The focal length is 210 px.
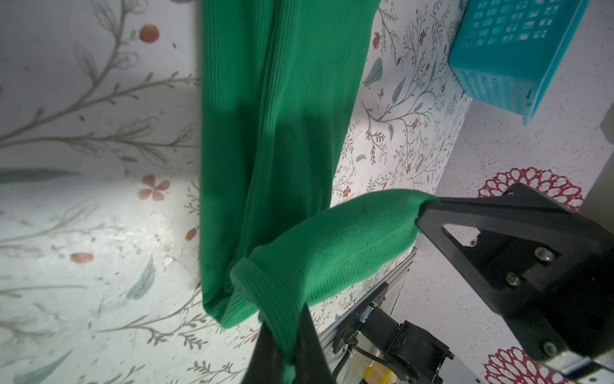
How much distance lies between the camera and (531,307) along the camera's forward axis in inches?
4.91

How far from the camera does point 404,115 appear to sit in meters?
0.263

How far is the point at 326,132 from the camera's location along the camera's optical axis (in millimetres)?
161

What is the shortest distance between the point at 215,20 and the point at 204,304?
15.7 cm

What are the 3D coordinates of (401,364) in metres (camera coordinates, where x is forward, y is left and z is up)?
(0.389, -0.203, -0.295)

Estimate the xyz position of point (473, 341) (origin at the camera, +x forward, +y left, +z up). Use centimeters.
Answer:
(58.3, -50.0, -38.5)

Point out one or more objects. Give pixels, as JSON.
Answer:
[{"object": "teal mesh basket", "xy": [508, 50]}]

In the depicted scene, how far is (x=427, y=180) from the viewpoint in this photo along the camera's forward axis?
427 mm

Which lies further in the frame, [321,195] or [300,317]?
[321,195]

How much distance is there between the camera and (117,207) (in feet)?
0.332

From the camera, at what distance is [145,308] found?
0.127 m

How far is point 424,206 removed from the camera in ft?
0.438

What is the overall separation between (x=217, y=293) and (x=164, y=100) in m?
0.118

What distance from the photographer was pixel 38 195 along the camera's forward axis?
83mm

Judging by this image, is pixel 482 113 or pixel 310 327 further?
pixel 482 113

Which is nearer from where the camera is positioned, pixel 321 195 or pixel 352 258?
pixel 352 258

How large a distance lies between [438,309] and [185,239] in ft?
2.528

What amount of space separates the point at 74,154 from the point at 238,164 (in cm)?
6.8
